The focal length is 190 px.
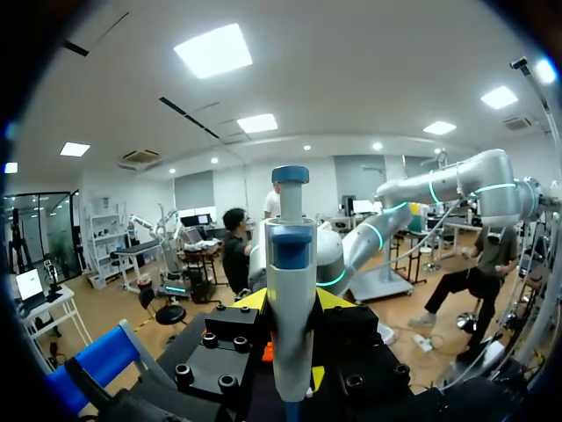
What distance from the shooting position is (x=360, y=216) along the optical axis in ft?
15.719

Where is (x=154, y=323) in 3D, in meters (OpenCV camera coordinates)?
(-1.613, 1.234, 1.513)

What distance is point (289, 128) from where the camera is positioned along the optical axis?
3.282 meters

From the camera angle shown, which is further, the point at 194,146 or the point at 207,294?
the point at 194,146

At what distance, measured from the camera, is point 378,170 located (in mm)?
2217

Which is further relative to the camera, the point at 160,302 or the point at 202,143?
the point at 202,143

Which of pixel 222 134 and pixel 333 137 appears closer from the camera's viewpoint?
pixel 222 134

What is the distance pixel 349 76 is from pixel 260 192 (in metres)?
4.132

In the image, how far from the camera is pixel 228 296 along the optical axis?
7.902 feet

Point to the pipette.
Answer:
(291,290)

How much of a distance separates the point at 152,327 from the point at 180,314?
0.749 m

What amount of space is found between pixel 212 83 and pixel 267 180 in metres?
3.823

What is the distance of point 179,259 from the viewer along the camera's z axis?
284.6 cm

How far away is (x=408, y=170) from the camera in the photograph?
5068mm

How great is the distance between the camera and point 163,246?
2362mm

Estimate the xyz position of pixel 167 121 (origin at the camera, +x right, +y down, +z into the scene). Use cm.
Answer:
(-180.4, -144.3, 202.0)

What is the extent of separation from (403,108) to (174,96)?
329.3 centimetres

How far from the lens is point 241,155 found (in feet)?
14.187
